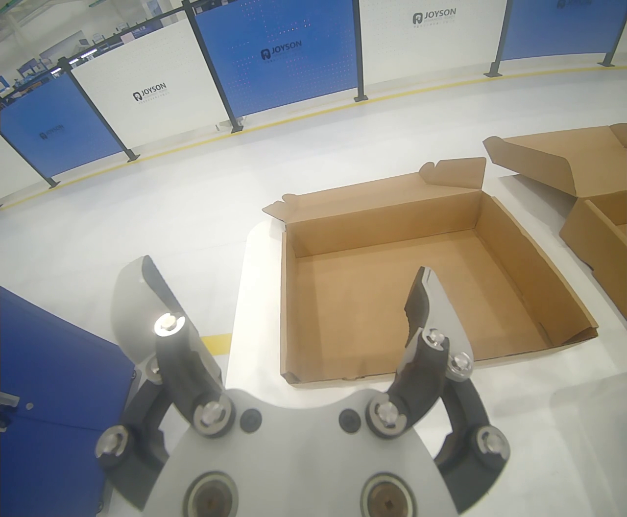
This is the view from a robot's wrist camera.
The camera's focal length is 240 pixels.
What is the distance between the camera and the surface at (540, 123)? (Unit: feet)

5.7

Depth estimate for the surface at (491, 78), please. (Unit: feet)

8.0

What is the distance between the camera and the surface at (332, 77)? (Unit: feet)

8.1

